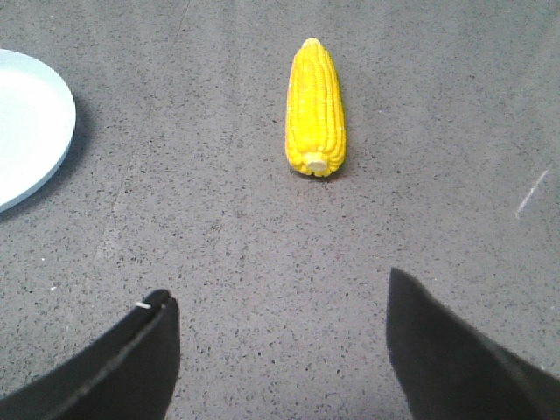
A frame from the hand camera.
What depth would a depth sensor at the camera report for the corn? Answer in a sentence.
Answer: I'd say 34.9 cm.
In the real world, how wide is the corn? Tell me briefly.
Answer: Around 4.8 cm across.
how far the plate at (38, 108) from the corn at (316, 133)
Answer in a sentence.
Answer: They're about 26.8 cm apart.
